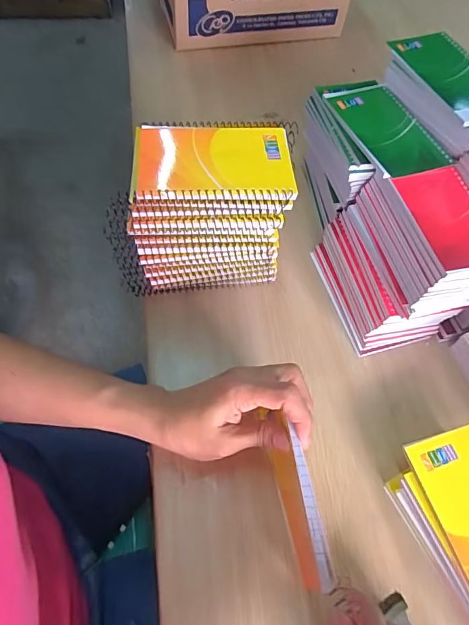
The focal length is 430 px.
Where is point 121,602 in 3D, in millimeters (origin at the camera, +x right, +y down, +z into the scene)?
(-112, 279, 485)

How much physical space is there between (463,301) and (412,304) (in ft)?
0.185

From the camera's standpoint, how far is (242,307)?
0.459 metres

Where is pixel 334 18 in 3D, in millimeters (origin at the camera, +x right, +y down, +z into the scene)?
(181, -533, 701)

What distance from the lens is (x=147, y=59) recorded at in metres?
0.693

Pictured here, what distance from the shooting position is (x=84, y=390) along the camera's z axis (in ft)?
1.196

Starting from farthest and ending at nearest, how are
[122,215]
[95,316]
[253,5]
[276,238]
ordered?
[95,316] → [253,5] → [276,238] → [122,215]

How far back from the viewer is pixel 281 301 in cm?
47.6

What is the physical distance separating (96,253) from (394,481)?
4.915 ft

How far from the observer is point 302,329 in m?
0.465

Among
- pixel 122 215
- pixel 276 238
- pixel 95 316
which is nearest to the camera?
pixel 122 215

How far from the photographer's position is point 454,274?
35.6 centimetres

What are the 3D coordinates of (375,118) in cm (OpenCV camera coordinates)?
(14.9, -20.7, 42.8)

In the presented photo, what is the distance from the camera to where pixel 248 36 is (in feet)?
2.254

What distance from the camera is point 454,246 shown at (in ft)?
1.195

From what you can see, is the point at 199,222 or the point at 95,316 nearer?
the point at 199,222

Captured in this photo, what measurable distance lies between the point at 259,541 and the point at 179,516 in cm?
6.6

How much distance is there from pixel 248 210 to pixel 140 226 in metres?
0.095

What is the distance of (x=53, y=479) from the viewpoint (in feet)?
1.771

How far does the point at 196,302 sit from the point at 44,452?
262 mm

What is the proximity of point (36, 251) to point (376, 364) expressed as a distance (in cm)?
155.7

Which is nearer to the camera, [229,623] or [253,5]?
[229,623]

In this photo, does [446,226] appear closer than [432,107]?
Yes
